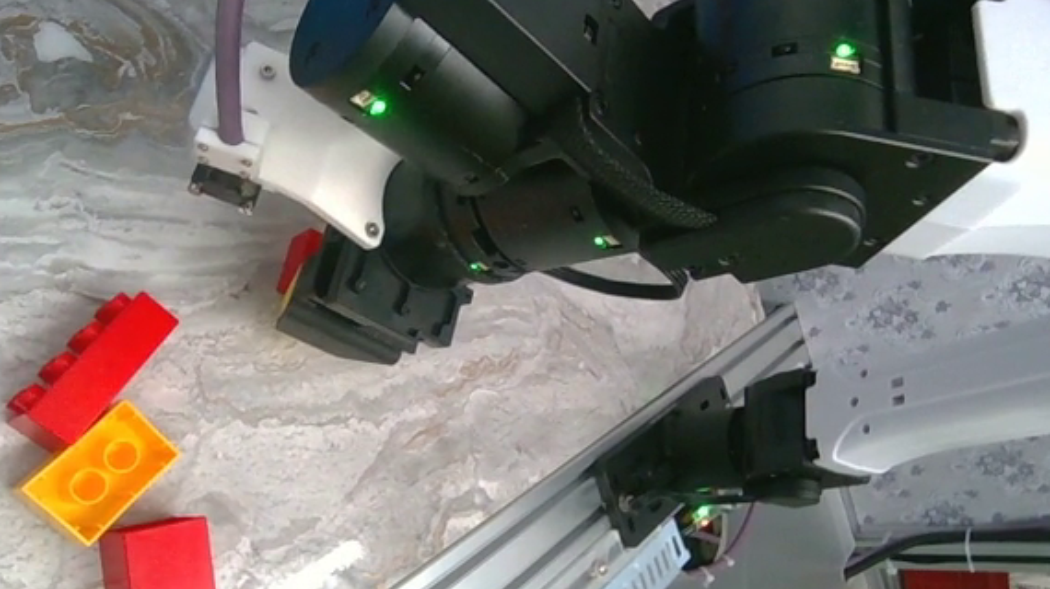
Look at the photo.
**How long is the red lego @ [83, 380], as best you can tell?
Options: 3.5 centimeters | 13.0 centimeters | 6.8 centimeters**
6.8 centimeters

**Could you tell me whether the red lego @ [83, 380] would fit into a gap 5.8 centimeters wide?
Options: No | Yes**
Yes

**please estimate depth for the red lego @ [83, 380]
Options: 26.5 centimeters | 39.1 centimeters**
26.5 centimeters

